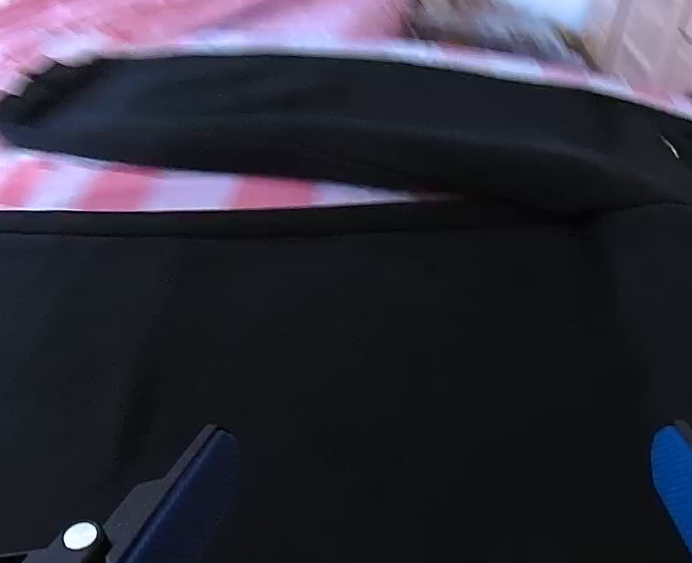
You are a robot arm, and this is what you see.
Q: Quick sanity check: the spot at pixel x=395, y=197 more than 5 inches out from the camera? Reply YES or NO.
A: YES
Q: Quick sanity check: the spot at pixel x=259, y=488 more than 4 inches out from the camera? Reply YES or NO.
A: YES
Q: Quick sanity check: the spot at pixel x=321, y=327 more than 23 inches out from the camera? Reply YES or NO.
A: NO
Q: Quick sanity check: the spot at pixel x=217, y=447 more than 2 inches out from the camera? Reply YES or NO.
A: YES
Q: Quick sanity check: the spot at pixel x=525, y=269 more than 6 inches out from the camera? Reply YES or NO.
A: YES
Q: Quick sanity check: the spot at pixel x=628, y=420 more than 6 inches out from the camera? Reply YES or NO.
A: YES
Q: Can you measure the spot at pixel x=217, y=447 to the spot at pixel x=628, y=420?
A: 7.0 inches
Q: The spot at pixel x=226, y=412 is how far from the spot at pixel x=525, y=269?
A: 6.6 inches
